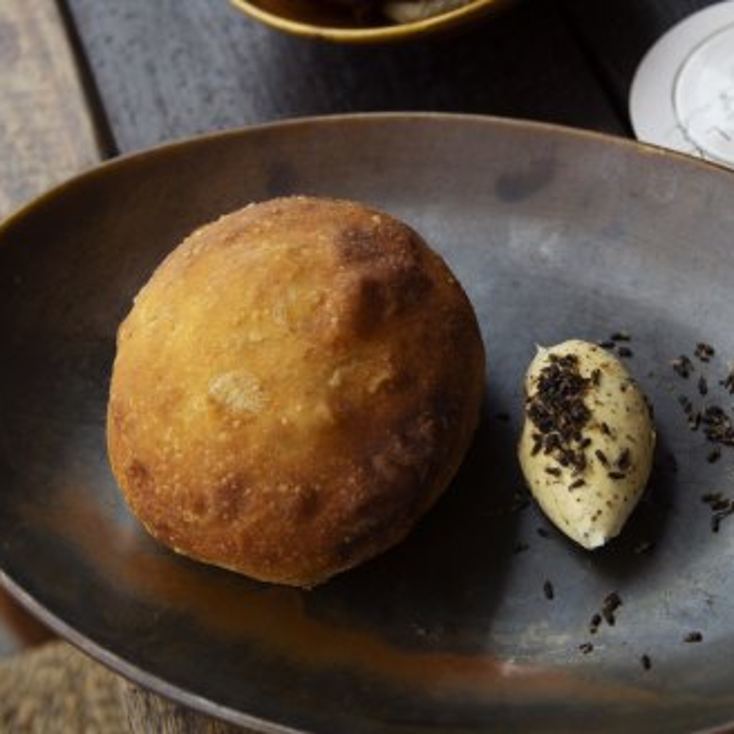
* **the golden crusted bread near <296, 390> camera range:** 18.9 inches
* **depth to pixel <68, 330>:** 21.9 inches
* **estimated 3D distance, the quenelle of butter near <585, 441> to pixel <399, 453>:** 1.8 inches
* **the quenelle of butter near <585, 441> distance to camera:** 19.4 inches
